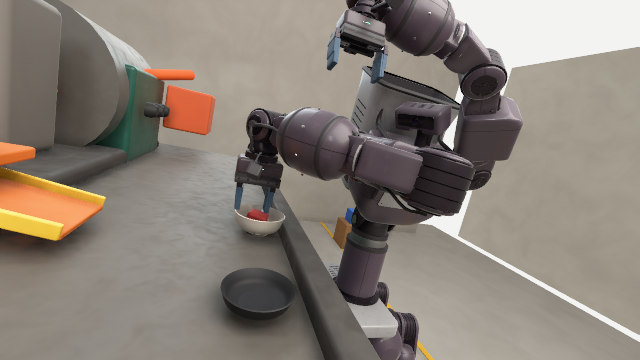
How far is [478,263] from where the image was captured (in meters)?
3.587

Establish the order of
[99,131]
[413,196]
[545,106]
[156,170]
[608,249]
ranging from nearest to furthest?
[413,196] → [99,131] → [156,170] → [608,249] → [545,106]

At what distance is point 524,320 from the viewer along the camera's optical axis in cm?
240.0

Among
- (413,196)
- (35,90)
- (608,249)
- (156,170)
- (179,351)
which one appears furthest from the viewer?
(608,249)

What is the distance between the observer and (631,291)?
2704 millimetres

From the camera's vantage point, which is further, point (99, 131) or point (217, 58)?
point (217, 58)

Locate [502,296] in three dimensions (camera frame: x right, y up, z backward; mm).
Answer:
(1830, -1168, -2775)

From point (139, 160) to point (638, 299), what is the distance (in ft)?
13.906

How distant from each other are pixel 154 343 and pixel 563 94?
4802mm

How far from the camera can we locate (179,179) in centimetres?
89.4

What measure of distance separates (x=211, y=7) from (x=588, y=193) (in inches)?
181.57

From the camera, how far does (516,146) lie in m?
4.018

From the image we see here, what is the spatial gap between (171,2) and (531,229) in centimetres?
499.1

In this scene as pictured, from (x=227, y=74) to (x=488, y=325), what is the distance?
3414 mm

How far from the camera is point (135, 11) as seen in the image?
269.8 centimetres

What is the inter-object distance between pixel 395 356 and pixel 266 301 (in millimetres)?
808

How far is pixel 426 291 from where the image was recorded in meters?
2.520

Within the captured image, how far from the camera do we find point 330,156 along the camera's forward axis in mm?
456

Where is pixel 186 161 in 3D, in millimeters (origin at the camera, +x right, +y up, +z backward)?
(-575, 80, -1192)

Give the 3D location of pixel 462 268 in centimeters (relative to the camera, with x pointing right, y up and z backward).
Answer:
(169.1, -105.1, -328.5)

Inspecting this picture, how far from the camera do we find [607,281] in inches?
113.27

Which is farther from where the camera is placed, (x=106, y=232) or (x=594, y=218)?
(x=594, y=218)

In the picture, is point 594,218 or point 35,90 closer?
point 35,90
